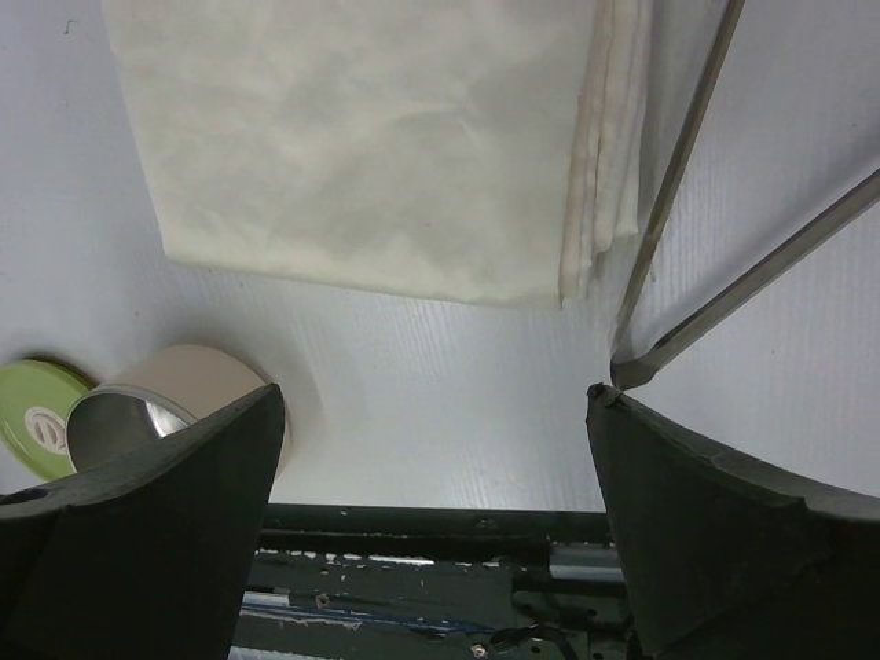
From the wrist camera's view, if the gripper slides right, is it moving toward or away from the lime-green round lid?

away from

Sorting detections by x descending, would the lime-green round lid come before or after an object sitting exactly at the image centre?

after

